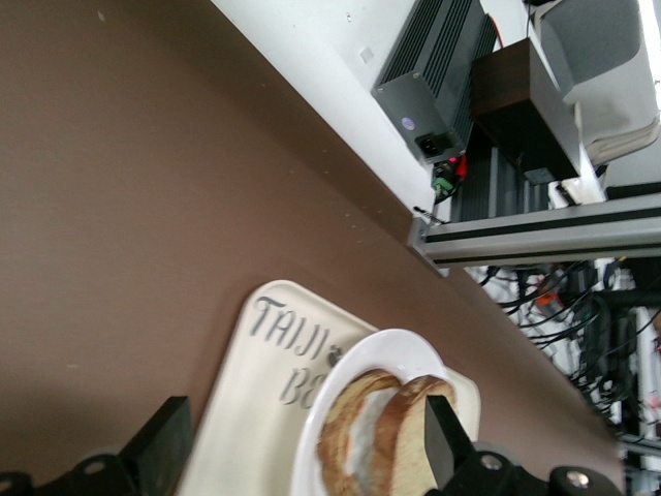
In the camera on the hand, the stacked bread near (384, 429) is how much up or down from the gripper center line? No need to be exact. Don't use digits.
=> Down eighty-one millimetres
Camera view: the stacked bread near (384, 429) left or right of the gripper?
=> Right
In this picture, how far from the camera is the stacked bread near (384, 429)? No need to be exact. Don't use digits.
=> Two hundred ninety-seven millimetres
